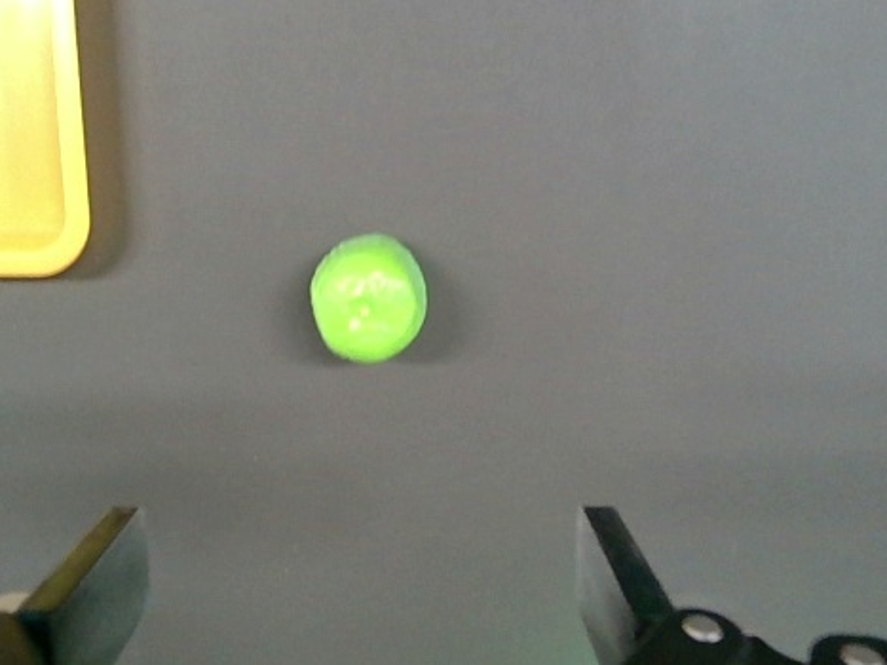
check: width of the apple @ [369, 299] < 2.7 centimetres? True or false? False.
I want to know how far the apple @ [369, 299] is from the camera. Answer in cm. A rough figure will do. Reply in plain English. The estimated depth of the apple @ [369, 299] from the camera is 42 centimetres.
